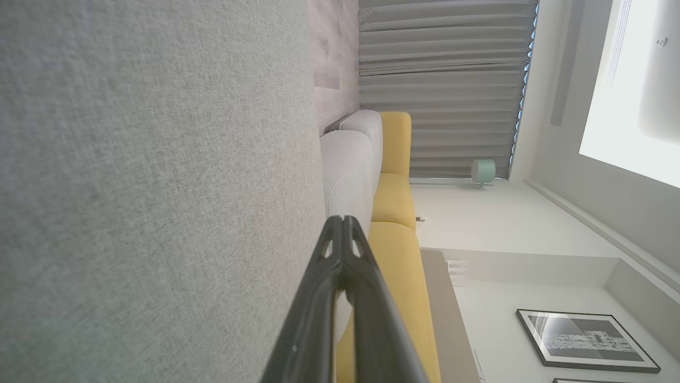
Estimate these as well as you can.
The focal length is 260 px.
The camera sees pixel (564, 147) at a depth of 2.772 m.
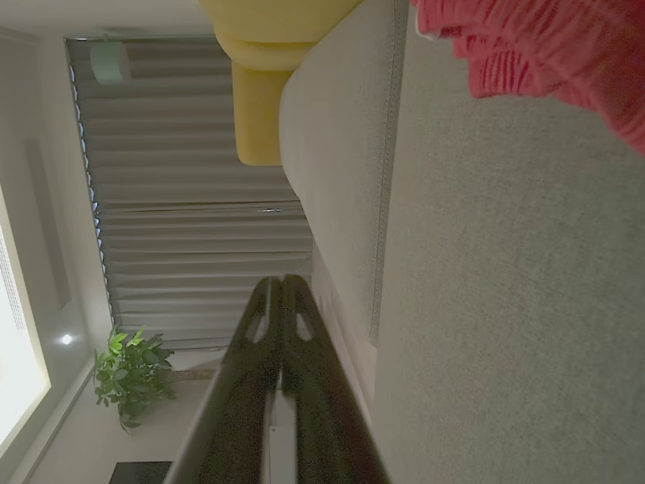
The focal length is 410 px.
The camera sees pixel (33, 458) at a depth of 2.683 m.
